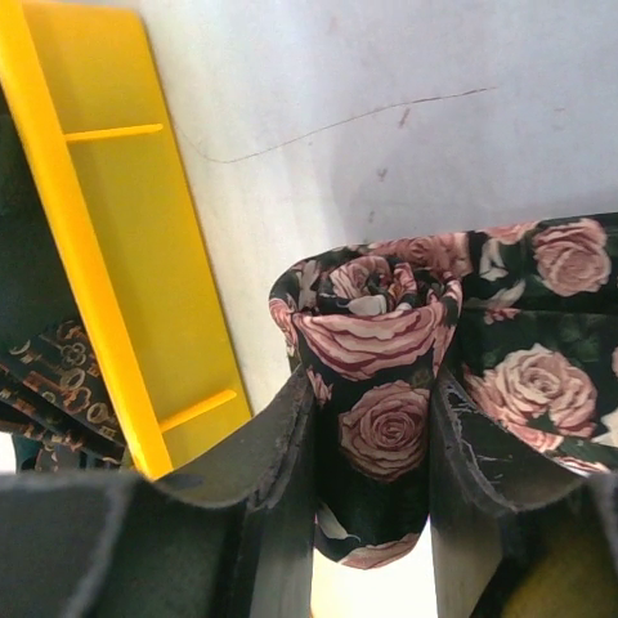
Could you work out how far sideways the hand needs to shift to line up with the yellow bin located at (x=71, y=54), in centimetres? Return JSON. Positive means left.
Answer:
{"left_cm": 11.6}
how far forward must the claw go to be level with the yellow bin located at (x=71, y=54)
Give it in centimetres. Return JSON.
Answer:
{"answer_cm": 12.5}
